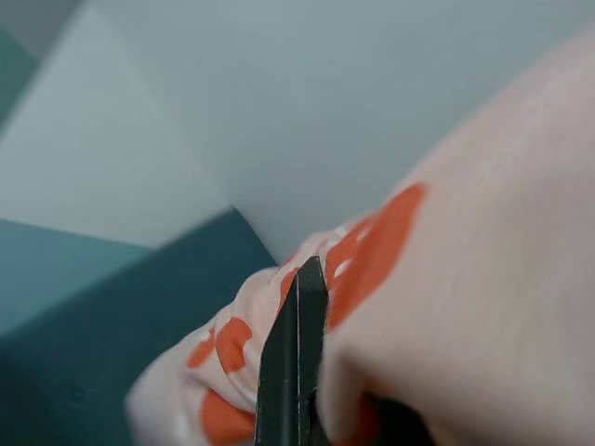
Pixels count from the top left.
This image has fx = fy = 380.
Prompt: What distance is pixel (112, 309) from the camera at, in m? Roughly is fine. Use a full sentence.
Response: Along the camera's viewing axis, pixel (112, 309) is 0.87 metres out.

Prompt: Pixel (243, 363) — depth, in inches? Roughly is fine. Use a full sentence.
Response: Pixel (243, 363) sits 4 inches from the camera.

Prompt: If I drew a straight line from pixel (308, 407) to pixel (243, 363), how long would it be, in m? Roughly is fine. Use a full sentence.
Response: The distance from pixel (308, 407) to pixel (243, 363) is 0.05 metres.

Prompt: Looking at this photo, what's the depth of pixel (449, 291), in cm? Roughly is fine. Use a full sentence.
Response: In camera coordinates, pixel (449, 291) has a depth of 7 centimetres.

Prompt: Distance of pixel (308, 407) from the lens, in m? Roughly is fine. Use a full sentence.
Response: In camera coordinates, pixel (308, 407) has a depth of 0.07 metres.

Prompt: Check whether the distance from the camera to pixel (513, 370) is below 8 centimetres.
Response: Yes.

